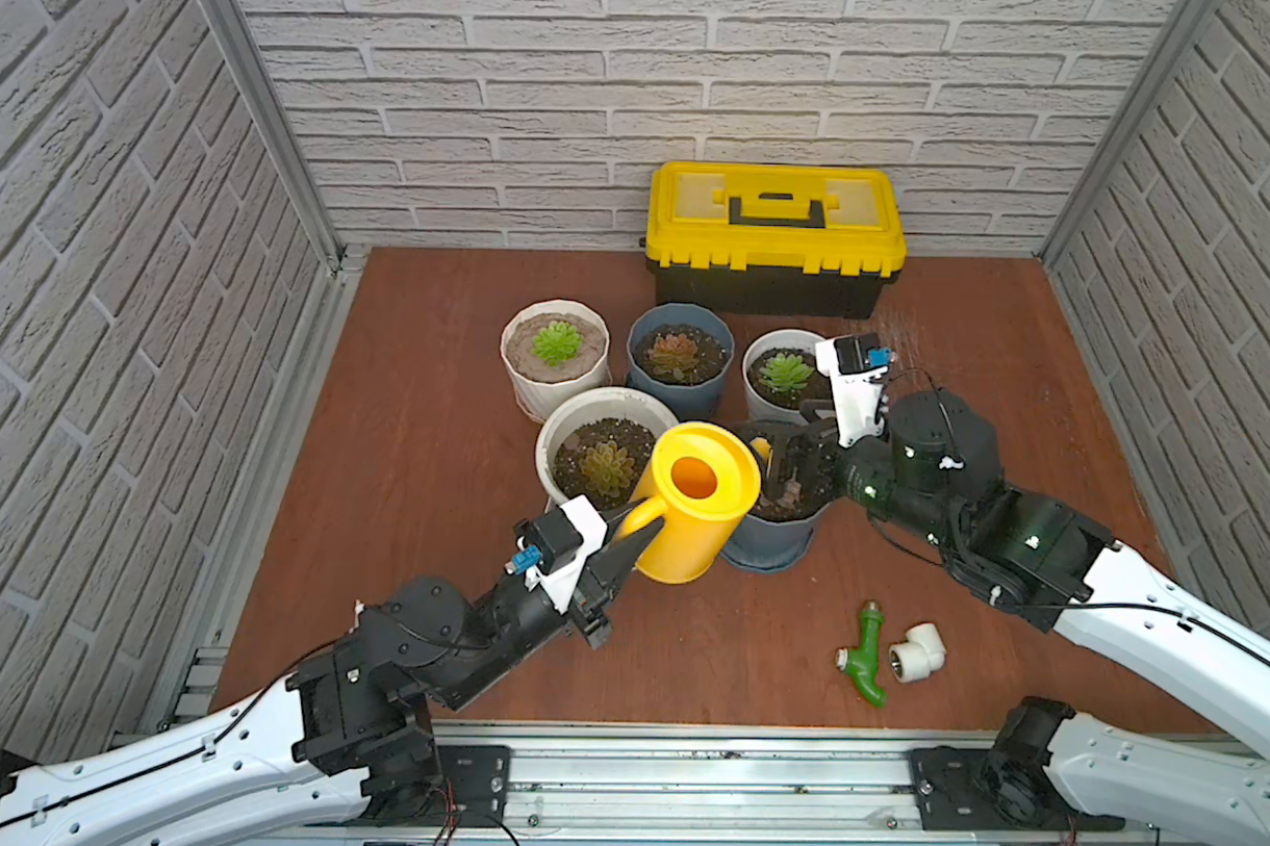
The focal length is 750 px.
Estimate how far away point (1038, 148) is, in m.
1.109
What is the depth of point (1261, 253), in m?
0.839
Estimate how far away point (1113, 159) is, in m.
1.084
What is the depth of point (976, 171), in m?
1.146
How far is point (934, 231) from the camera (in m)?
1.236
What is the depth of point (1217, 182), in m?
0.903
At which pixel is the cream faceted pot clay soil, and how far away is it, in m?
(553, 350), 0.952 m
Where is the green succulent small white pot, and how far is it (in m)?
(784, 373), 0.951 m
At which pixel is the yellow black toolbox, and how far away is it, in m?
(764, 239), 1.019 m
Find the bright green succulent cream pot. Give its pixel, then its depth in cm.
(558, 342), 95.6 cm
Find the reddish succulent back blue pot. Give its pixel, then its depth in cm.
(672, 354), 96.6 cm
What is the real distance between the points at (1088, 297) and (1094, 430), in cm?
25.4
